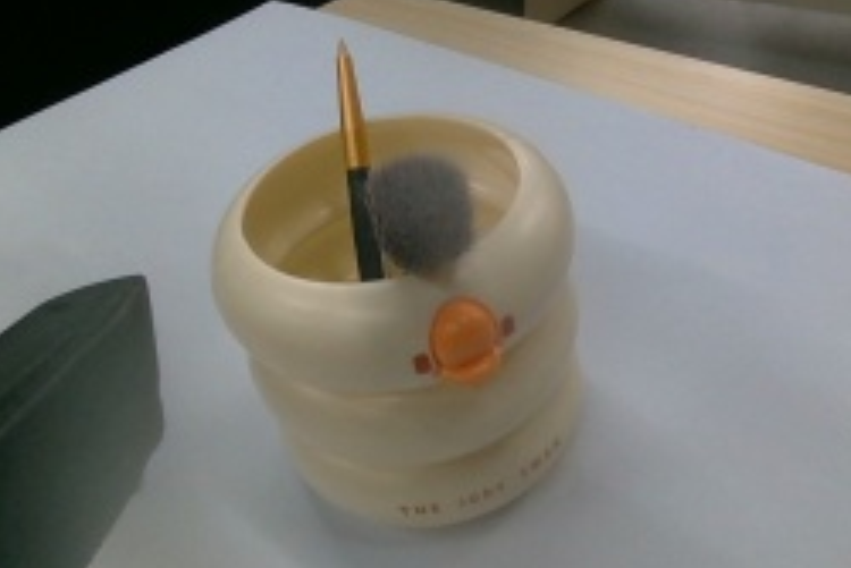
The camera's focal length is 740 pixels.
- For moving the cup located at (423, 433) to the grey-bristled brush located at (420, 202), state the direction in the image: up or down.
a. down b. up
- b. up
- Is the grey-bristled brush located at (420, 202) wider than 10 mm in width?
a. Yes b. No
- a. Yes
